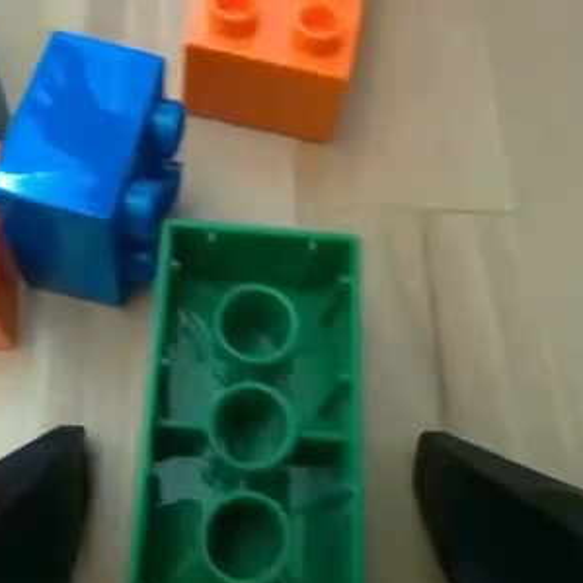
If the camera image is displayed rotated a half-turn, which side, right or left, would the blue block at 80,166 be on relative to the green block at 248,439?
right

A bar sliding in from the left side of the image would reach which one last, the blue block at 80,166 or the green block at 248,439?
the green block

